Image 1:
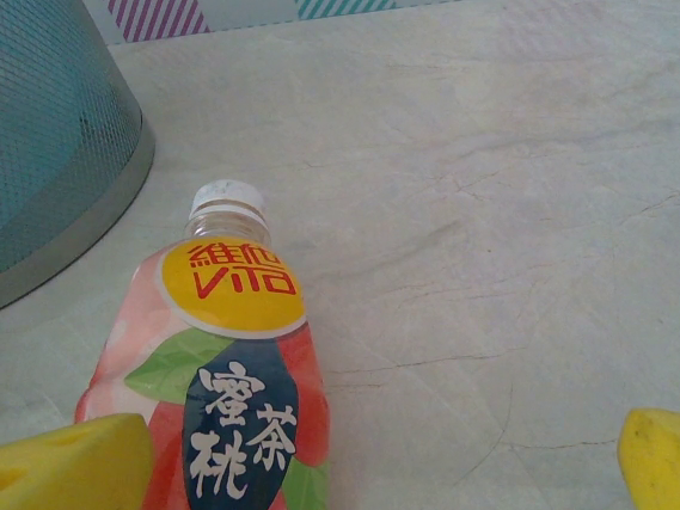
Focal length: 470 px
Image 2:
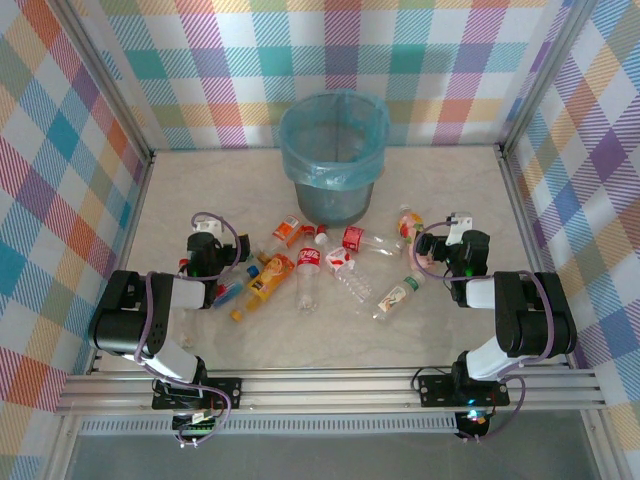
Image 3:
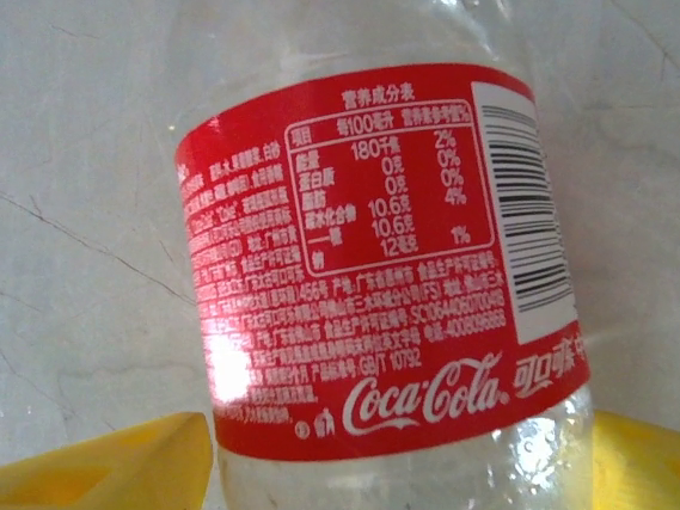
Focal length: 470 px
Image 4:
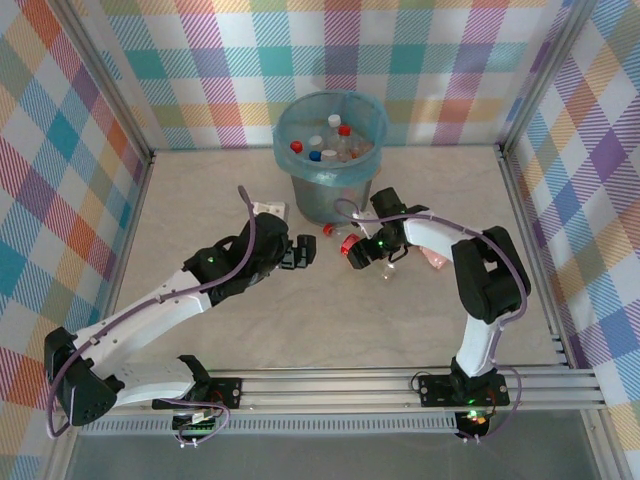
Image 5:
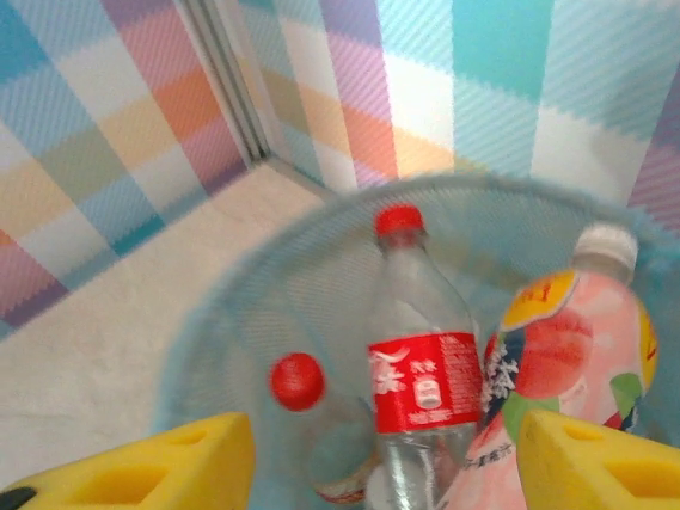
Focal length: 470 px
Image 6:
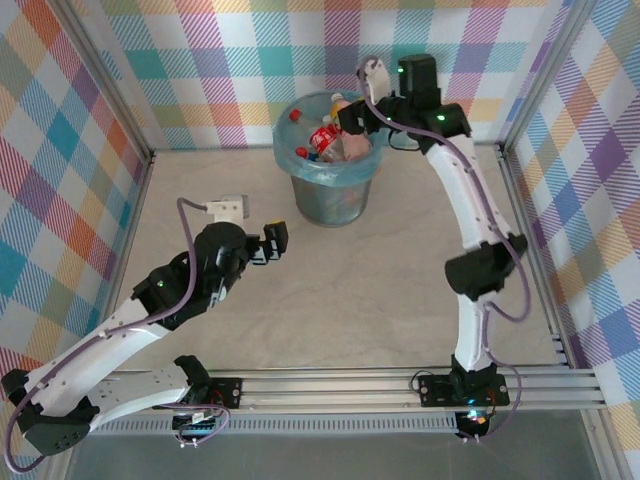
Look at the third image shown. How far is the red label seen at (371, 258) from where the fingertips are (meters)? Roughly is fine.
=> 0.05
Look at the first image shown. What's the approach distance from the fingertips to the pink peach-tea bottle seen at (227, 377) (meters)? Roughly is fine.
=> 0.02
